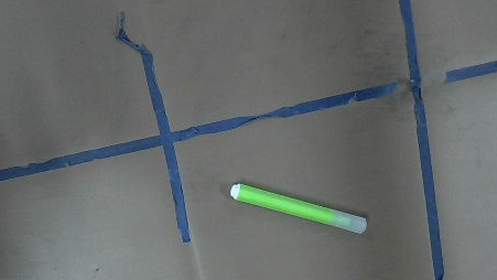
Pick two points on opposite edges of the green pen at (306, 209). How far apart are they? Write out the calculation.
True size ≈ 13.6 cm
Opposite edges: (230, 189), (365, 226)
Size in the image = sqrt((365 - 230)^2 + (226 - 189)^2) = 140 px
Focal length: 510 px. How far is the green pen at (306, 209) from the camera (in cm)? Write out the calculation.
Distance from the camera = focal length * true size / size in the image = 510 * 13.6 / 140 = 49.5 cm
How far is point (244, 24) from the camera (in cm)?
46.3
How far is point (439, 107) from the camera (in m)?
0.481
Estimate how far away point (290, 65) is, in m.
0.471
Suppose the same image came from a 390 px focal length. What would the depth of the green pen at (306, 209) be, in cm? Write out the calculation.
Distance from the camera = focal length * true size / size in the image = 390 * 13.6 / 140 = 37.9 cm
